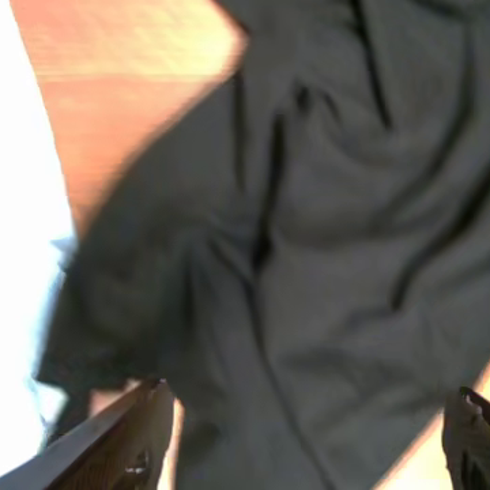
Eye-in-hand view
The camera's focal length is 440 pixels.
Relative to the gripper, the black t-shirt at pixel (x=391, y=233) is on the right.
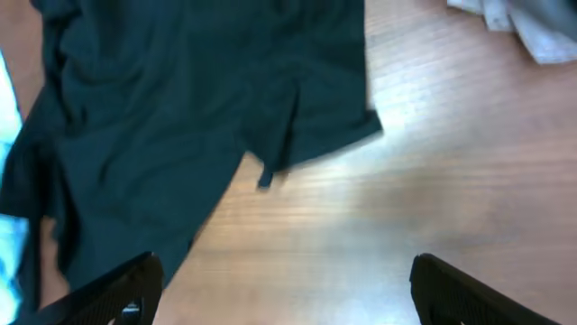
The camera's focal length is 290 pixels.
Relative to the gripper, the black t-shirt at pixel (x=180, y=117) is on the left.
